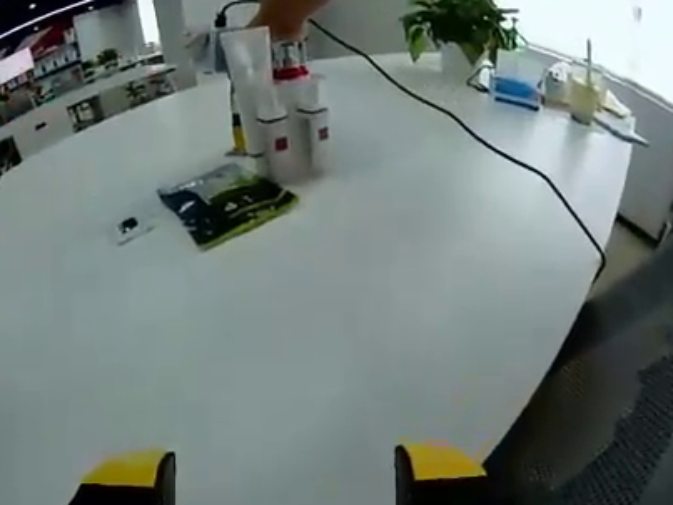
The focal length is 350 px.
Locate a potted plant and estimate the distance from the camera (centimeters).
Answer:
(460,22), 87.4 centimeters

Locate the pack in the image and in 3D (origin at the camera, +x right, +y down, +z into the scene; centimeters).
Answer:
(227, 203), at (-11.3, -5.4, 36.0)

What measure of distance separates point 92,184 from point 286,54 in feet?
1.17

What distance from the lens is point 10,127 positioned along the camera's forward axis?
1.42 m

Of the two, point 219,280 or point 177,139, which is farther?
point 177,139

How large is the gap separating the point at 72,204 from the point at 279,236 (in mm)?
339

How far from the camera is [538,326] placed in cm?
23.5

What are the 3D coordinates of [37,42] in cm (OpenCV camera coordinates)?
(-424.0, -344.3, 316.5)

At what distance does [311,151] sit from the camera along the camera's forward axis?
15.62 inches

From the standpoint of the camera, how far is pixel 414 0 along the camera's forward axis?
3.185 feet

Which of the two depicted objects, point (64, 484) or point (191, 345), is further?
point (191, 345)

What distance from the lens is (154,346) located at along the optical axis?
0.22 m

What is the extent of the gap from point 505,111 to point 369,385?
78.4cm

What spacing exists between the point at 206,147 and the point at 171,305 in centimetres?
34.9

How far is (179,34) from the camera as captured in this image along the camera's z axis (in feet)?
7.10

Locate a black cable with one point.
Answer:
[515,161]

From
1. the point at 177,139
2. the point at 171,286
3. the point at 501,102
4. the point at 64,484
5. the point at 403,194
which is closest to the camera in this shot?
the point at 64,484

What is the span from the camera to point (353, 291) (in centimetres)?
26.2

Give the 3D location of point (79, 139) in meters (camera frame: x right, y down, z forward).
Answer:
(-0.648, -0.319, 0.707)

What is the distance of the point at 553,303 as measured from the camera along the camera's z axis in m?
0.25

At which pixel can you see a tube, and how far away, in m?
(249, 72), 0.339 m

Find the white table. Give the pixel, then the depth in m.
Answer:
(281,318), 0.240 m

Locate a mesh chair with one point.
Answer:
(665, 420)
